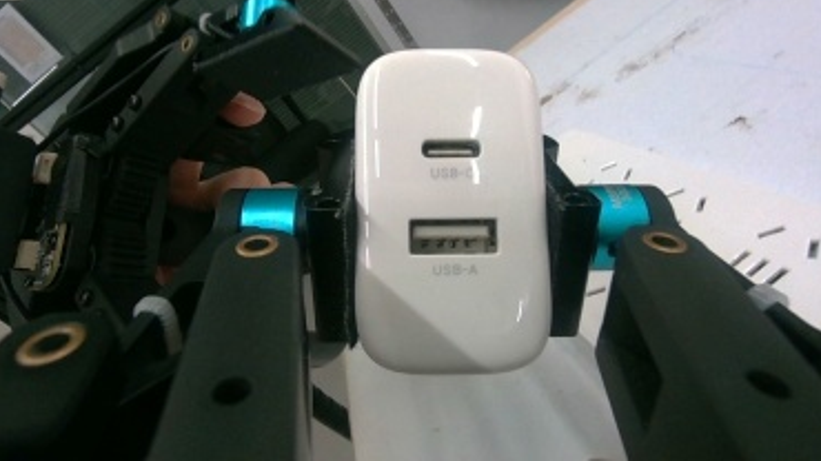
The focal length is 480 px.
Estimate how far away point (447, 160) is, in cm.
9.1
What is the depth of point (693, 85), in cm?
29.6
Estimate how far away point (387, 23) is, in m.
1.75
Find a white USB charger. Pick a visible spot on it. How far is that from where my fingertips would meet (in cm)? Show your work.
Where the fingertips would meet: at (432, 222), depth ~ 11.2 cm
White USB charger: at (453, 229), depth ~ 8.8 cm
Forward = object depth - fingertip depth = 8.8 - 11.2 = -2.4 cm
Right of the fingertips ~ 0.2 cm
Down from the fingertips ~ 0.0 cm
Distance = sqrt(forward**2 + right**2 + down**2) = sqrt((-2.4)**2 + 0.2**2 + 0.0**2) = 2.4 cm
